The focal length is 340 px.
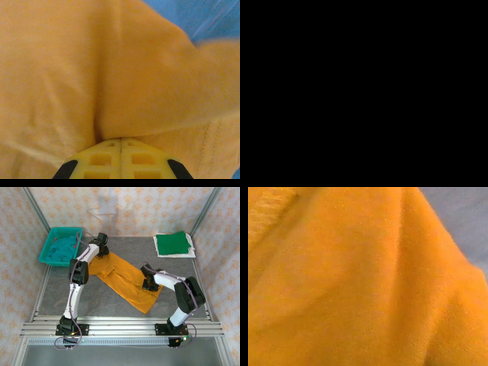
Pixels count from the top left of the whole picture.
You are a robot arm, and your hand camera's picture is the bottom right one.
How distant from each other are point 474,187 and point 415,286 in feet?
0.13

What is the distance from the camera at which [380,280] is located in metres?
0.09

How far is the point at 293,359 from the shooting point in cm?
9.2

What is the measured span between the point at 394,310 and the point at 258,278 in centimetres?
3.9

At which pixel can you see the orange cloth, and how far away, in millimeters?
(348,275), 91 millimeters

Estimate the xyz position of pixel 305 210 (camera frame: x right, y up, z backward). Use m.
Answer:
(-0.018, 0.019, -0.097)

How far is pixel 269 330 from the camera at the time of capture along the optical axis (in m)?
0.09

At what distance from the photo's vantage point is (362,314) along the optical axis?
0.296 feet

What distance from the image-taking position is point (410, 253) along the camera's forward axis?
95 millimetres

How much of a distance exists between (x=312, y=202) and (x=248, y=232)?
0.83 inches

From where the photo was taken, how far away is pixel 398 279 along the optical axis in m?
0.09

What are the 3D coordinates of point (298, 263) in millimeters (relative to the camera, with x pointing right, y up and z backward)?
(-18, 3, -89)

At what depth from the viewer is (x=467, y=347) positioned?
0.09m

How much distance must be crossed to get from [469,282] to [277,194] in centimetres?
6.0

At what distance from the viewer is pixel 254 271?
0.317 feet
